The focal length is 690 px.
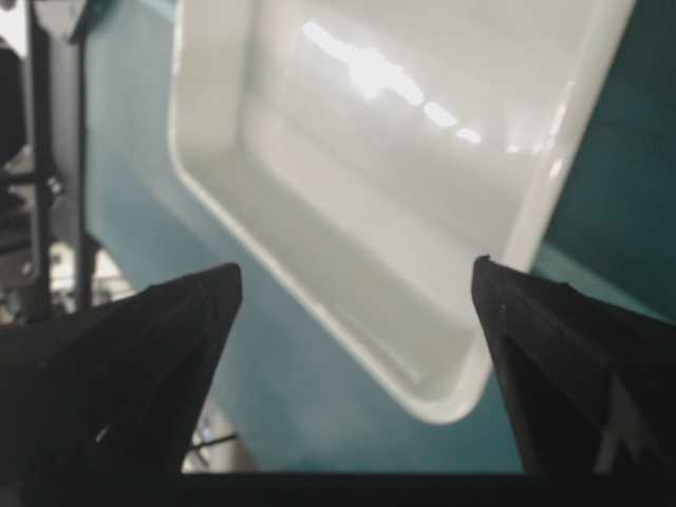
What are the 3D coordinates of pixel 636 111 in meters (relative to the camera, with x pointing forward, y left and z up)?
(0.234, -0.103, 0.052)

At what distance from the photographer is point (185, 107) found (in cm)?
43.2

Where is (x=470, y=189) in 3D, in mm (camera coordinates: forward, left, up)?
(300, -60, 32)

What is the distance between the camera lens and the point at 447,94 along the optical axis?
0.990 ft

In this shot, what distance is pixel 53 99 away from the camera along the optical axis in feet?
2.61

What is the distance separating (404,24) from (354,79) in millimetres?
44

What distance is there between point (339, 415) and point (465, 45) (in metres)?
0.23

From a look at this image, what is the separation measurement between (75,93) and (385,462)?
510mm

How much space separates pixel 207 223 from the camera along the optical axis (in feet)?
1.71

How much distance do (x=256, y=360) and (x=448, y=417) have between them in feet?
0.78

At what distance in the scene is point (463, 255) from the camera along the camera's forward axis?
31.1 centimetres

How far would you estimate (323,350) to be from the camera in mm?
420

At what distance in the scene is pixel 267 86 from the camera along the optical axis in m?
0.41

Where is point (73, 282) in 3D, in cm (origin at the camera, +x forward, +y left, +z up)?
(84.1, 31.9, -2.4)

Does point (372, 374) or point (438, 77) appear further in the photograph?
point (372, 374)

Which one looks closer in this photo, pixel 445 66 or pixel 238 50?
pixel 445 66

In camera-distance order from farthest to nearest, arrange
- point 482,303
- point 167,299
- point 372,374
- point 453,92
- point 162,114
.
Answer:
point 162,114 → point 372,374 → point 453,92 → point 482,303 → point 167,299

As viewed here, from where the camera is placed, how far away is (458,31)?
29.0 cm

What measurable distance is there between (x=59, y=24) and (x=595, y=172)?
0.58m

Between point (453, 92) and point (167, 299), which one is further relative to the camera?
point (453, 92)

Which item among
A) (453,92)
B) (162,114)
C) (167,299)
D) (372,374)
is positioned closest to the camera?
(167,299)

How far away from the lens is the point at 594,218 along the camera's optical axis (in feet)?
0.83

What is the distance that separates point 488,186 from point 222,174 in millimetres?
203
